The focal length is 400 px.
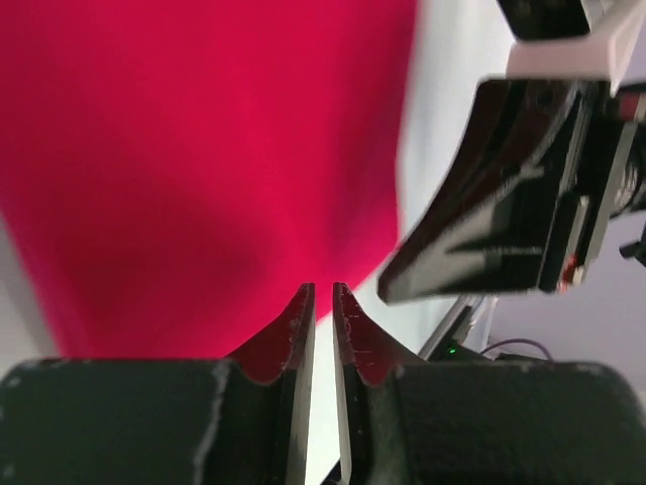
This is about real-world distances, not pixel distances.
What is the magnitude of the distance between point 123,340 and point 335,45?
16.3 cm

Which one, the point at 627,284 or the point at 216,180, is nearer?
the point at 216,180

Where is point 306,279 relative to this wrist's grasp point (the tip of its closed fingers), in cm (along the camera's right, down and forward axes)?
(-1.0, 0.2, 8.3)

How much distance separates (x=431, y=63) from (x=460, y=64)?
5.9 cm

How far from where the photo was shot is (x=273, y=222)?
0.196 meters

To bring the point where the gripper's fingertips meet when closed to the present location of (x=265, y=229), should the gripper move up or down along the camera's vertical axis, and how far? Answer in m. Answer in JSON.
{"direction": "up", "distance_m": 0.025}

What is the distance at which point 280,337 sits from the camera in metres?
0.092

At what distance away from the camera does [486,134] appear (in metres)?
0.191

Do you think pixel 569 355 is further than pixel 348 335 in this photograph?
Yes

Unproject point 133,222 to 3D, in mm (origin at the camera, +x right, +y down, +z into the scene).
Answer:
(-69, -8, 140)

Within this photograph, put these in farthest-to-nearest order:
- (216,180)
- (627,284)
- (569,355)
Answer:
(569,355)
(627,284)
(216,180)

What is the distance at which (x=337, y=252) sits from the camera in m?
0.251

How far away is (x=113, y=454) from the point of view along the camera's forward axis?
1.19 inches

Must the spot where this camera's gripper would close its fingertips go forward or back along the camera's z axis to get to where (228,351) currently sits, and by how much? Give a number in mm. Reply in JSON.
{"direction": "forward", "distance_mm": 48}

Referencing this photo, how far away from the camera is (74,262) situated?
12.8 centimetres

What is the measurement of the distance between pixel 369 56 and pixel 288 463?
20.8 centimetres

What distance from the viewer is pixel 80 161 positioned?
121 mm

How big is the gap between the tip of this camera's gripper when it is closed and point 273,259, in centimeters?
6.1

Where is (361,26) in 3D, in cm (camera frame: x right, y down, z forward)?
(1.8, -11.4, 20.4)

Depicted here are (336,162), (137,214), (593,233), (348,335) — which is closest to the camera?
(348,335)

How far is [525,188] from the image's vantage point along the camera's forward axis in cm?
18.4

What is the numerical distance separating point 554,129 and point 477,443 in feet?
0.571

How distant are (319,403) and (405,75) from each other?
9.91 inches

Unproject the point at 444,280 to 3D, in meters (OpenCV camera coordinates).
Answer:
(0.057, 0.017, 0.191)

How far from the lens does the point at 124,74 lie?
122mm

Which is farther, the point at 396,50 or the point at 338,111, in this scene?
the point at 396,50

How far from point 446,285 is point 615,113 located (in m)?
0.103
